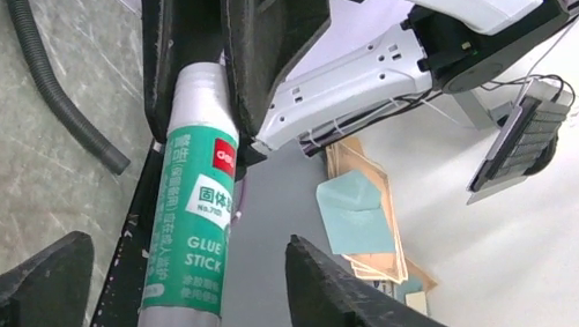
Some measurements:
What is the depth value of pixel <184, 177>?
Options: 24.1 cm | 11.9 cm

11.9 cm

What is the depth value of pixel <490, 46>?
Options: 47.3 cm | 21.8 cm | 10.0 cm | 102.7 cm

47.3 cm

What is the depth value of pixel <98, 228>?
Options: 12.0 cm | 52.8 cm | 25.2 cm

52.8 cm

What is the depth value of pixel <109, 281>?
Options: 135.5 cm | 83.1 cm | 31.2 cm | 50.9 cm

50.9 cm

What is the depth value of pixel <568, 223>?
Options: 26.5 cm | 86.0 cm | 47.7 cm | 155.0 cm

155.0 cm

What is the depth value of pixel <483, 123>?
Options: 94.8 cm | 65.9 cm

94.8 cm

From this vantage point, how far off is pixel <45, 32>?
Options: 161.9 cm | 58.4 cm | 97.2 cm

58.4 cm

